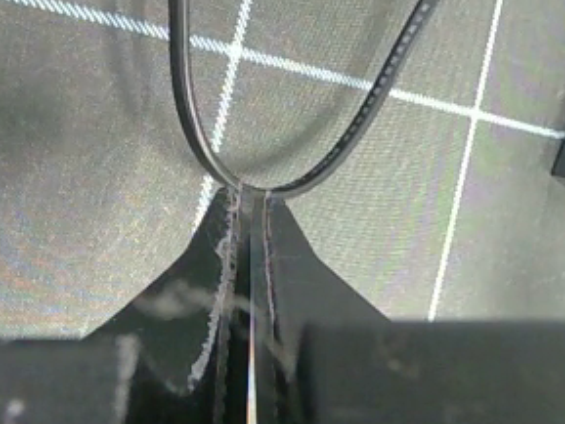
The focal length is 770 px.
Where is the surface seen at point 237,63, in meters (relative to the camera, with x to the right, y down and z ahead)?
(-0.012, -0.040, 0.204)

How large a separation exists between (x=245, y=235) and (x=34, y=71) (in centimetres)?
8.0

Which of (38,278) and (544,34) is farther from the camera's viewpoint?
(544,34)

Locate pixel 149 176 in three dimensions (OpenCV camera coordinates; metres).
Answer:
(-0.034, -0.009, 0.196)

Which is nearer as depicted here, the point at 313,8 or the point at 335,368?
the point at 335,368

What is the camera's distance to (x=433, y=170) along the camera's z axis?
0.26 m

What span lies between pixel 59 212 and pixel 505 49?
16.9 centimetres

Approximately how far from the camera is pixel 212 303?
0.09 meters

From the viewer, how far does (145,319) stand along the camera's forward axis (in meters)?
0.09

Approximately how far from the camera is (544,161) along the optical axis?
300 mm

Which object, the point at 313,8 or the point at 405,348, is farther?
the point at 313,8

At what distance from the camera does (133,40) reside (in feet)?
0.60

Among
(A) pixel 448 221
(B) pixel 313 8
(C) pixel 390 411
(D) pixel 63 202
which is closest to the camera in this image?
(C) pixel 390 411

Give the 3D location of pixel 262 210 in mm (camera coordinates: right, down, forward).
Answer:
(-3, -1, 134)

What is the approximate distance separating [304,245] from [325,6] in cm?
12.1

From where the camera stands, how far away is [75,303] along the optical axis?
19.2 cm

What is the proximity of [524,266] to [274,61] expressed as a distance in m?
0.15

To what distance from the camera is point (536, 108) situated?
0.29 m

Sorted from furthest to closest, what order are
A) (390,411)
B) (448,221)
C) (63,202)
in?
(448,221) → (63,202) → (390,411)

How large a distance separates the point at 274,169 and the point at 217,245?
10.7 cm

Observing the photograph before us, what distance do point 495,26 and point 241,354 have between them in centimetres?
21.3

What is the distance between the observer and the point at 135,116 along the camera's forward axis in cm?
18.9

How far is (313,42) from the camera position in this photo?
21.8cm
